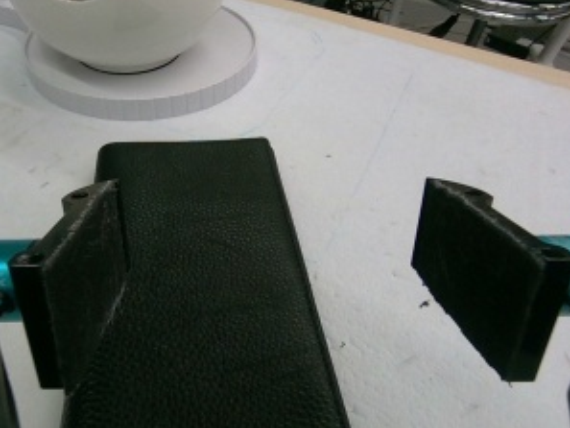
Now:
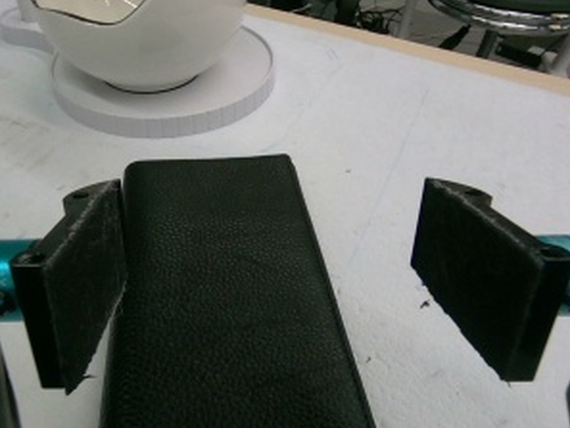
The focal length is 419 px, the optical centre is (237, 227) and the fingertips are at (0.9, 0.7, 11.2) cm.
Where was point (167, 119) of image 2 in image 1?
[145, 101]
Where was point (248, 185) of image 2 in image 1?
[225, 168]
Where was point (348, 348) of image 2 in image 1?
[321, 333]
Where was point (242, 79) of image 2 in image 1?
[223, 61]
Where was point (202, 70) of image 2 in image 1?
[181, 50]
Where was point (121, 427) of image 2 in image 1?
[85, 413]
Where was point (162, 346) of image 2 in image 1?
[130, 331]
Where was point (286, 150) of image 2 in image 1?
[266, 134]
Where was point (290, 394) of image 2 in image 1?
[260, 380]
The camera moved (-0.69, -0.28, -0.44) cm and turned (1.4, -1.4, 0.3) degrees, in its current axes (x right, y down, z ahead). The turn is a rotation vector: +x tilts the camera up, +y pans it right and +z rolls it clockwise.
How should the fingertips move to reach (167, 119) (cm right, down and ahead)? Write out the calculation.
Same point in image 1: (145, 101)
Lens distortion: small, but there's too little parallax to triangulate reliably
Depth by eye: about 26.4 cm
Right of the camera = (x - centre x) * depth / focal length = (167 - 237) * 26.4 / 419 = -4.4 cm
Down from the camera = (y - centre y) * depth / focal length = (119 - 227) * 26.4 / 419 = -6.8 cm
Offset = (right, down, depth) - fingertips = (-4.4, -6.8, 26.4) - (0.9, 0.7, 11.2) = (-5.3, -7.5, 15.2) cm
Would closing now pinch that exact spot? no
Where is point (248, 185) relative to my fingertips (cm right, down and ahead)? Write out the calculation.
Same point in image 1: (225, 168)
Lens distortion: small
With the camera's turn undone = (225, 168) rotated by (-1.4, 1.4, -0.3) degrees = (235, 178)
Parallax in x = 235 - 248 = -13 px
Pixels from centre = 235 - 237 = -2 px
Depth = (focal length * move right - pixels from centre * move ahead) / parallax = (419 * (-0.69) - (-2) * (-0.44)) / (-13) = (-289.11 - 0.88) / (-13) = -289.99 / (-13) = 22.3 cm
Right of the camera = (x - centre x) * depth / focal length = (248 - 237) * 22.3 / 419 = 0.6 cm
Down from the camera = (y - centre y) * depth / focal length = (185 - 227) * 22.3 / 419 = -2.2 cm
Offset = (right, down, depth) - fingertips = (0.6, -2.2, 22.3) - (0.9, 0.7, 11.2) = (-0.3, -2.9, 11.1) cm
Would closing now pinch that exact spot? no
